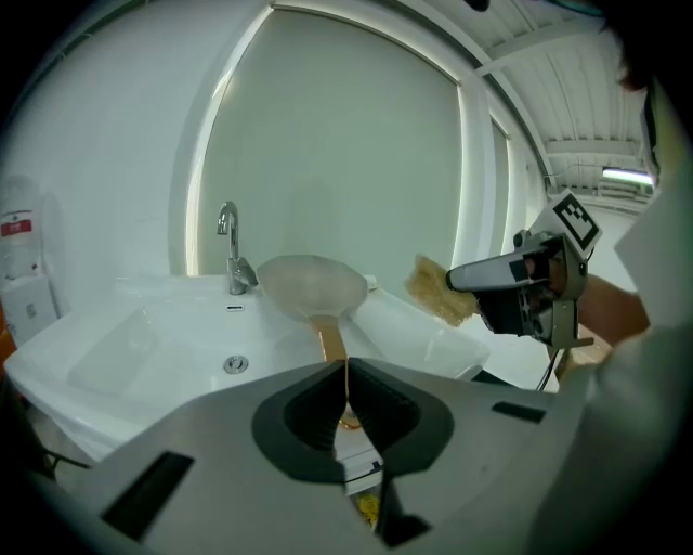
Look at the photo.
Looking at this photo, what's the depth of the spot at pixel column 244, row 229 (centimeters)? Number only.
57.1
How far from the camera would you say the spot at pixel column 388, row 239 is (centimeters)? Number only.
81.8
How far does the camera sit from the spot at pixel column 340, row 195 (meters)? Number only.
0.677
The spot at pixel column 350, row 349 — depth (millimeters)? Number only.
315
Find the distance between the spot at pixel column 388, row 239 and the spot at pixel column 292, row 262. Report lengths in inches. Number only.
20.2
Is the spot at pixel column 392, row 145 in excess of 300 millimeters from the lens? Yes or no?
yes
